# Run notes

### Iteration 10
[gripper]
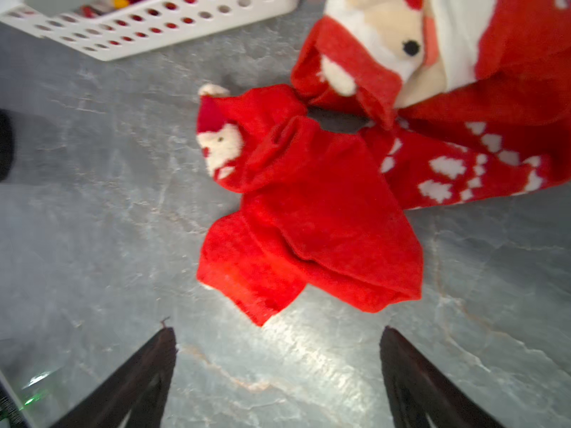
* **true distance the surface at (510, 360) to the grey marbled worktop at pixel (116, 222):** 30.4 centimeters
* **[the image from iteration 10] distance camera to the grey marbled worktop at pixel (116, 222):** 22.4 centimeters
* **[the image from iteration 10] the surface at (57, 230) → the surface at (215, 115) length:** 23.8 centimeters

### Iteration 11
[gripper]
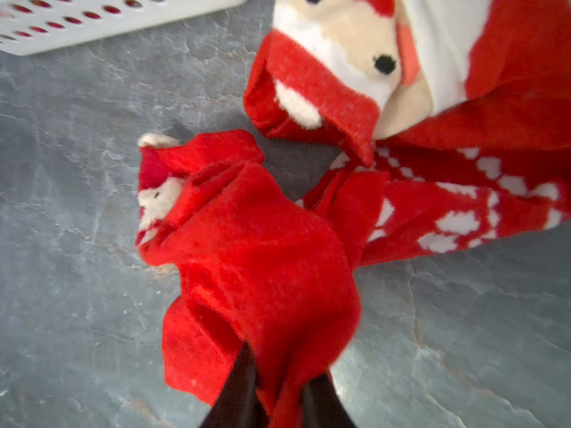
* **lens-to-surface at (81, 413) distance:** 18.7 centimeters
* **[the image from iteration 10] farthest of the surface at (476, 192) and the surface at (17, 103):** the surface at (17, 103)

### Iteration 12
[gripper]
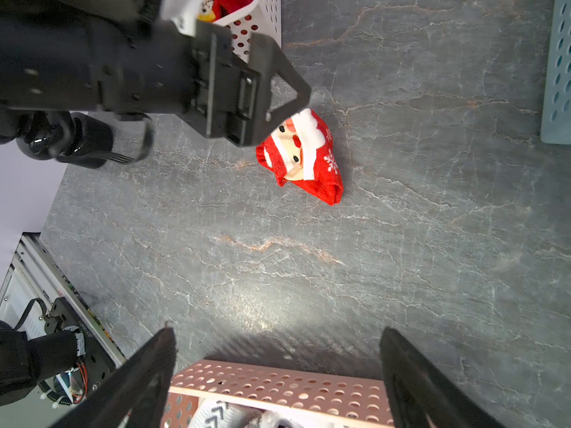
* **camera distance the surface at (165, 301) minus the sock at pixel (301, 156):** 9.5 centimeters
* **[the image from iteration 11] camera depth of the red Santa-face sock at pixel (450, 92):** 8.0 centimeters

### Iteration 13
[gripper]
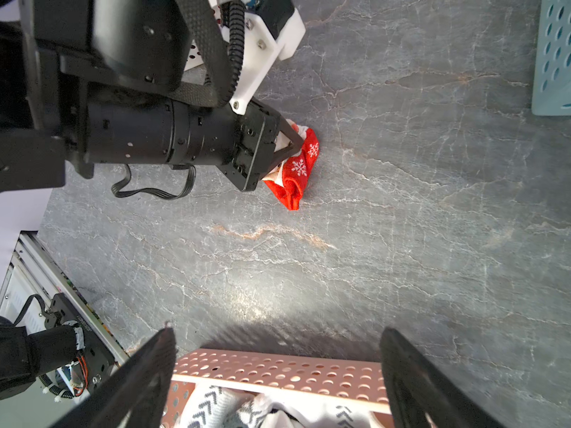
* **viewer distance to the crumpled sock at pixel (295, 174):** 24.6 centimeters
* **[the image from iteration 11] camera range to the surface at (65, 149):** 17.0 centimeters
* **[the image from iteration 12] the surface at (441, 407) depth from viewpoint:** 6.2 centimeters
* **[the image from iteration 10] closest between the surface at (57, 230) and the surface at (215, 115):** the surface at (215, 115)
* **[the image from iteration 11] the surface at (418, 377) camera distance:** 12.4 centimeters
